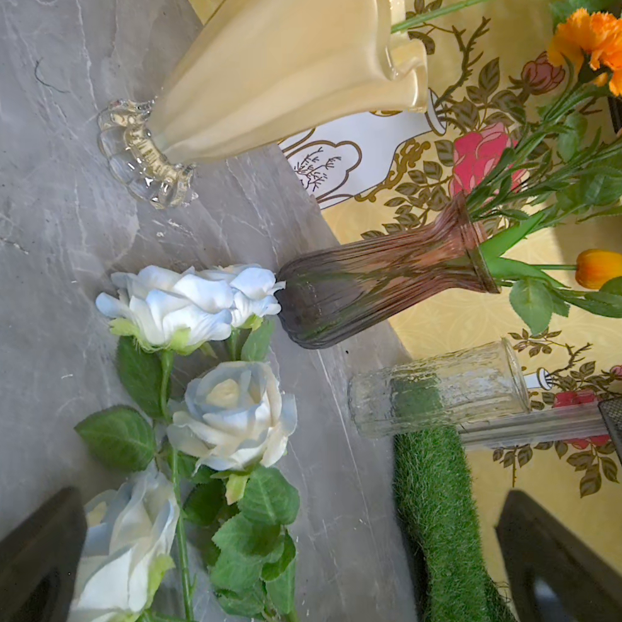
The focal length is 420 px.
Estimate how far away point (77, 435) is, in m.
0.252
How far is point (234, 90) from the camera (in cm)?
27.7
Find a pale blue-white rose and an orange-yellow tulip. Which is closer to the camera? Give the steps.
Pale blue-white rose: pixel (233, 428), depth ≈ 25.1 cm
Orange-yellow tulip: pixel (598, 264), depth ≈ 37.3 cm
Compare the depths: 25.1 < 37.3
Closer to the camera: pale blue-white rose
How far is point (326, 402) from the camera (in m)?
0.497
